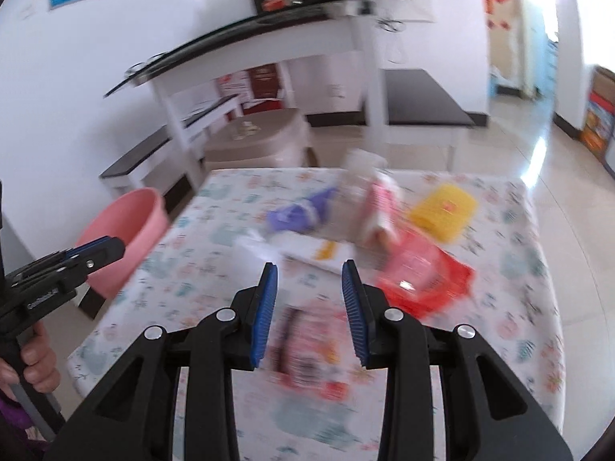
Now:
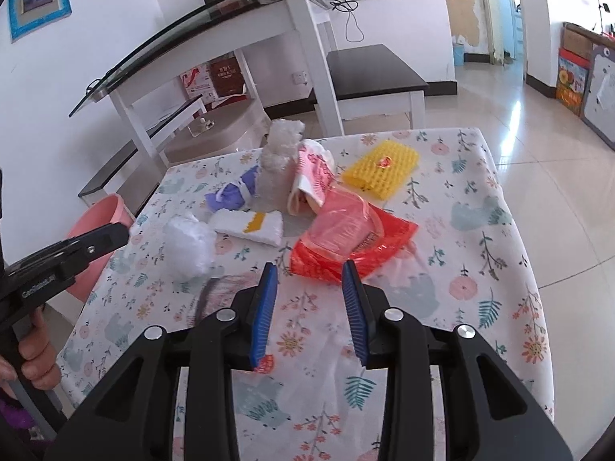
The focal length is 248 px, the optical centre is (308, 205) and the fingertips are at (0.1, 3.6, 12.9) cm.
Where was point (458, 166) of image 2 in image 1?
[507, 218]
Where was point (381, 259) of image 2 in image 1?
[444, 299]
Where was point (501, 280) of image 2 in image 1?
[536, 325]
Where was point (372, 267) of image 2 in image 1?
[437, 307]
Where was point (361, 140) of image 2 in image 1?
[423, 178]
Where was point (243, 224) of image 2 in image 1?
[312, 250]
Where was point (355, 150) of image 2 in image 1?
[418, 188]
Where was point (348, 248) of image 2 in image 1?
[419, 288]
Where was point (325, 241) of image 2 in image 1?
[399, 280]
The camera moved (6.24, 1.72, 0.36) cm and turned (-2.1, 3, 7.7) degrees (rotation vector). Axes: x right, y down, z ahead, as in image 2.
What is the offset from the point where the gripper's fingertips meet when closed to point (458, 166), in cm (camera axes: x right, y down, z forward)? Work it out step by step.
Same point in image 1: (507, 218)
Lens distortion: too large to triangulate
Estimated depth ≈ 23.9 cm
Right of the camera ≈ 16.7 cm
Down from the camera ≈ -4.3 cm
From the fingertips = (right, down, depth) - fingertips = (16.7, -4.3, 23.9) - (0.1, 3.6, 12.9) = (16.6, -7.9, 11.0) cm
Would closing now pinch that exact spot? no
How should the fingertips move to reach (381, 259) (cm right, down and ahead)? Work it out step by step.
Same point in image 1: (444, 299)
Lens distortion: too large to triangulate
Estimated depth ≈ 18.0 cm
Right of the camera ≈ 5.5 cm
Down from the camera ≈ 4.1 cm
From the fingertips = (right, down, depth) - fingertips = (5.5, 4.1, 18.0) - (0.1, 3.6, 12.9) = (5.4, 0.5, 5.1) cm
Would closing now pinch that exact spot? no
